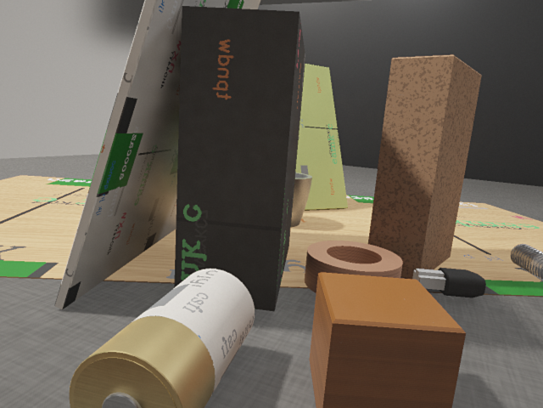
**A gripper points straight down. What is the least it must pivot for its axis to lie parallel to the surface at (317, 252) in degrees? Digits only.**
90

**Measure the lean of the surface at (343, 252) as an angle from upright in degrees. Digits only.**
0

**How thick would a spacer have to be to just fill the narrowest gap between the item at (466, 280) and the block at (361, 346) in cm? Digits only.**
8.1

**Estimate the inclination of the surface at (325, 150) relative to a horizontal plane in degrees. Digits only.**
68

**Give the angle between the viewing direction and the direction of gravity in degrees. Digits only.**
79

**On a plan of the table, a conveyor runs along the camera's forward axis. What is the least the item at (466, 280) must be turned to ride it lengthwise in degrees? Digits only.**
88

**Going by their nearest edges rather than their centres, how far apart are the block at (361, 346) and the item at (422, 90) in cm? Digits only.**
9.9

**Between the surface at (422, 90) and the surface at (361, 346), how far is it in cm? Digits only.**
17.2

